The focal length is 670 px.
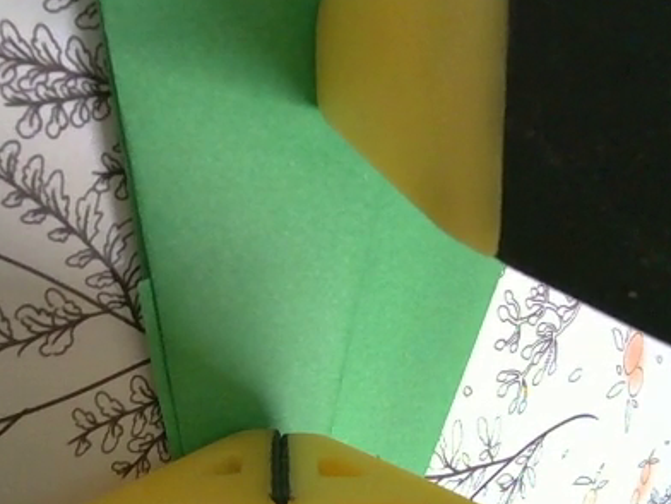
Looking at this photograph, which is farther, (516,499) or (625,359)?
(625,359)

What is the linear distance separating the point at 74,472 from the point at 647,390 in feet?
0.59

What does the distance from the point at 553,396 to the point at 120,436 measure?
11.4 centimetres

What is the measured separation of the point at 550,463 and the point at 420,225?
0.09 metres

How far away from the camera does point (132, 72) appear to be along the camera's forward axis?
72 millimetres

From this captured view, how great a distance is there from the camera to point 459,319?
0.404ft

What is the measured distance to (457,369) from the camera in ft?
0.42

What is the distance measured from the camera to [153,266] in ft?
0.26

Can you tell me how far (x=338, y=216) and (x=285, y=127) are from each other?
0.02 m

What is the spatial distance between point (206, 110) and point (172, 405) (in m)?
0.04

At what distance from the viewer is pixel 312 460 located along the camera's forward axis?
0.08 meters

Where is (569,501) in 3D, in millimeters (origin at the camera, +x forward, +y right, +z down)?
(179, 59, 63)

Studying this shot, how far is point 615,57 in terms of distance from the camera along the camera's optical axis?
1.88 inches

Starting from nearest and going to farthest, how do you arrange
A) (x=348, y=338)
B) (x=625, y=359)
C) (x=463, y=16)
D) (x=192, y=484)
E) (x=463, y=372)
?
(x=463, y=16)
(x=192, y=484)
(x=348, y=338)
(x=463, y=372)
(x=625, y=359)

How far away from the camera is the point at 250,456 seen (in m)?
0.08

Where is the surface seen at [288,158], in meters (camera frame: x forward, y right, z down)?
(0.087, -0.006, -0.012)

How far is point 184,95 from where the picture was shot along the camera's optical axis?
0.07m

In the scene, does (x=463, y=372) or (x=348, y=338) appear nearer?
(x=348, y=338)

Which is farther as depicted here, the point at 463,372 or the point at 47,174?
the point at 463,372

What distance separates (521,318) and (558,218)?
9.9 cm

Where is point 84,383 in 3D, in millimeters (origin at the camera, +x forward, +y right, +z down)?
(75, -29, 15)

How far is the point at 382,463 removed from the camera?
8.1cm

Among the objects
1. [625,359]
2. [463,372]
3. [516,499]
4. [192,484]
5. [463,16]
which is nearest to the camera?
[463,16]
